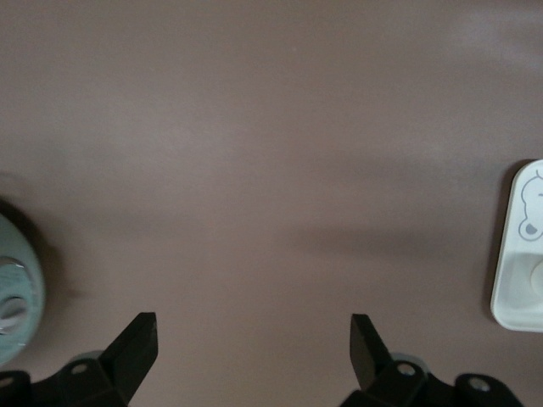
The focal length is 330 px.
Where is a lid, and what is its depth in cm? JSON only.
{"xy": [13, 288], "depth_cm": 37.5}
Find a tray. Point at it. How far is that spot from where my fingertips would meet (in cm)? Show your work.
Where the fingertips would meet: pixel (253, 331), depth ≈ 16.4 cm
Tray: pixel (514, 288), depth ≈ 42.6 cm
Ahead = object depth - fingertip depth = 42.6 - 16.4 = 26.2 cm
Right of the fingertips ≈ 32.5 cm
Down from the fingertips ≈ 4.5 cm
Distance = √(ahead² + right² + down²) = √(26.2² + 32.5² + 4.5²) = 42.0 cm
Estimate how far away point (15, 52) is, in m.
0.40
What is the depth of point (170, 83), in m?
0.40
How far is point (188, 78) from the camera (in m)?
0.40
